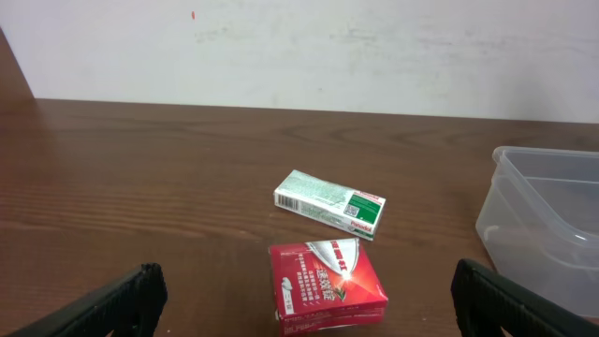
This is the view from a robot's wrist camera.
sideways move to the container at pixel (537, 224) (centimeters; use signs: + is right) = 18.8
TCP vertical move in camera frame for the red box at pixel (329, 293) = down
fingertip-to-white-and-green box at pixel (333, 204) distance (centimeters) = 23.9
lateral correction for the red box at pixel (329, 293) = right
